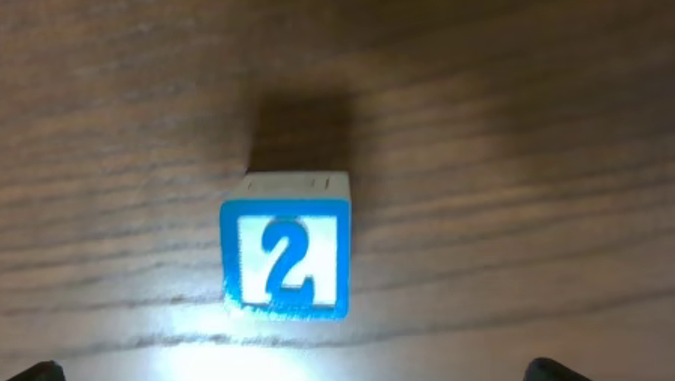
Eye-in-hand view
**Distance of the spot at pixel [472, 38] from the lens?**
Roughly 13.3 cm.

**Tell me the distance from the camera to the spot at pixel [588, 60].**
Roughly 13.4 cm.

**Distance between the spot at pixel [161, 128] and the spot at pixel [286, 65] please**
Roughly 4.0 cm.

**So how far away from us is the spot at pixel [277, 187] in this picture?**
Roughly 12.2 cm.

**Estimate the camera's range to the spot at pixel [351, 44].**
Roughly 13.3 cm.

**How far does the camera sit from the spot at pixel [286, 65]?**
Roughly 13.4 cm.

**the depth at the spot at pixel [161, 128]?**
Roughly 13.7 cm.

